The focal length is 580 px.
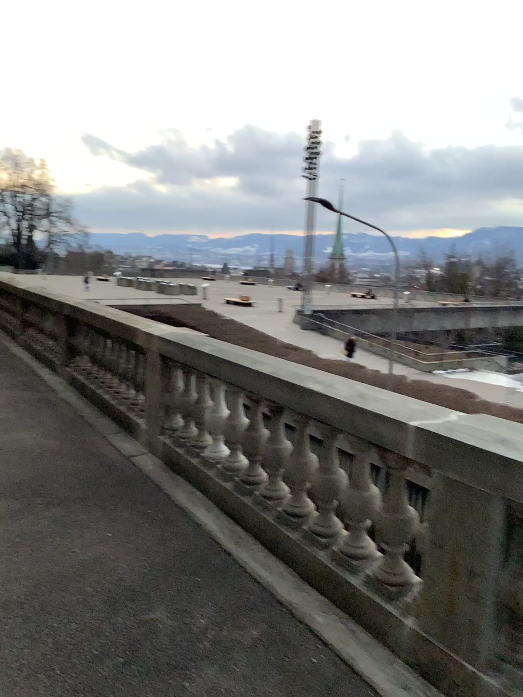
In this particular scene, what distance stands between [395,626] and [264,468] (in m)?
1.36

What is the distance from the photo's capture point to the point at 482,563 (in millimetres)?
2152

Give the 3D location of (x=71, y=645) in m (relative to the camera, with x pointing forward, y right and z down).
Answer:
(2.49, -0.81, 1.31)

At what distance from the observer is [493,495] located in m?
2.10

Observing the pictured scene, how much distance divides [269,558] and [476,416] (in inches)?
60.4

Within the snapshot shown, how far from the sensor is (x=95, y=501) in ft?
12.9

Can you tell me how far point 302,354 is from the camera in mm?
3551

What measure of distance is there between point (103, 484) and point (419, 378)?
246 centimetres

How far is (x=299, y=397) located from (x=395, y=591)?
1.06 m

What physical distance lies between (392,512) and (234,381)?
1543 mm

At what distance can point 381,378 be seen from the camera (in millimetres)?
3061

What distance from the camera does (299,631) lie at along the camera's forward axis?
2.71 m

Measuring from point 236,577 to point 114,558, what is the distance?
0.69 metres

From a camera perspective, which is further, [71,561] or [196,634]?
[71,561]

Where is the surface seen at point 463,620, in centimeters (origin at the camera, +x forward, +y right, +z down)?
(225, 79, 109)

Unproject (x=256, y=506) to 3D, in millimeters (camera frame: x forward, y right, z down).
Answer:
(3668, -28, 1047)

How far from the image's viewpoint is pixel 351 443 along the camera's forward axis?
115 inches

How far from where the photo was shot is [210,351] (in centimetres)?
409

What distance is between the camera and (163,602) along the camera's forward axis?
2.85 metres
